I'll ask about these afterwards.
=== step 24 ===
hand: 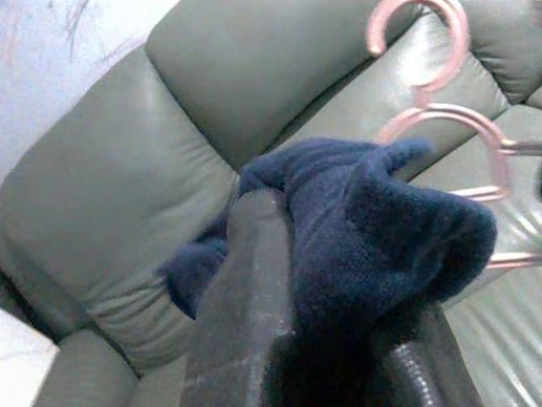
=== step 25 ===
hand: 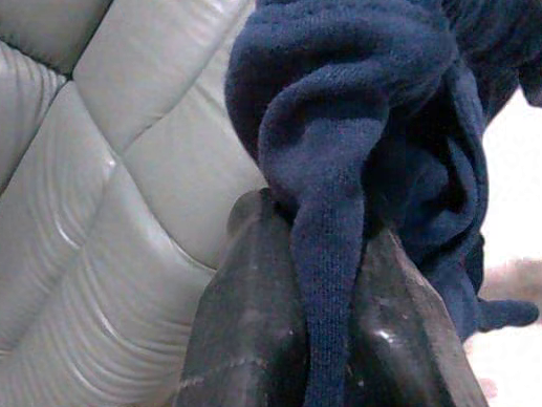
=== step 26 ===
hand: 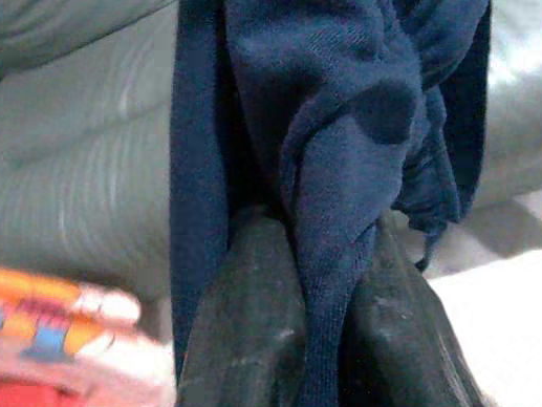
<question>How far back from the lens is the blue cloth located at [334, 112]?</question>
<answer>about 69 mm</answer>
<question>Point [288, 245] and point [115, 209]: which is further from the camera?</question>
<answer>point [115, 209]</answer>
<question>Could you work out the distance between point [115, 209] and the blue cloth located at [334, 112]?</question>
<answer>about 557 mm</answer>
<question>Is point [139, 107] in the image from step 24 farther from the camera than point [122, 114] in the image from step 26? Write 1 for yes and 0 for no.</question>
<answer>1</answer>
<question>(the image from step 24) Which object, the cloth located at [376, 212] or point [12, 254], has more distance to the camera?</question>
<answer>point [12, 254]</answer>
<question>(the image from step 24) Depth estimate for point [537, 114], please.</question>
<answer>about 735 mm</answer>
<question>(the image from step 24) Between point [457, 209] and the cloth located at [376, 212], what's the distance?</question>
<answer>about 11 mm</answer>
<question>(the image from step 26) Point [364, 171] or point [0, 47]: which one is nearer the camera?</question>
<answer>point [364, 171]</answer>
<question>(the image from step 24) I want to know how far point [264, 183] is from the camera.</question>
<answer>about 102 mm</answer>
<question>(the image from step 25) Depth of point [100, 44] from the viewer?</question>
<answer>about 735 mm</answer>
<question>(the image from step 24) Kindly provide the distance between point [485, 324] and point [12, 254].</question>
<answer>about 1015 mm</answer>
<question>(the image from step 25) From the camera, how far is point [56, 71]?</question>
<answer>about 799 mm</answer>
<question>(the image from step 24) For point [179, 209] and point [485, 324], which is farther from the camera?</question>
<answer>point [179, 209]</answer>
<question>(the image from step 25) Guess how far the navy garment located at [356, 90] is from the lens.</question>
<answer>about 65 mm</answer>
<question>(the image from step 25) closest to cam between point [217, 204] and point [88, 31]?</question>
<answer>point [217, 204]</answer>
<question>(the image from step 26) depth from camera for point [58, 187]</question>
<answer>about 624 mm</answer>
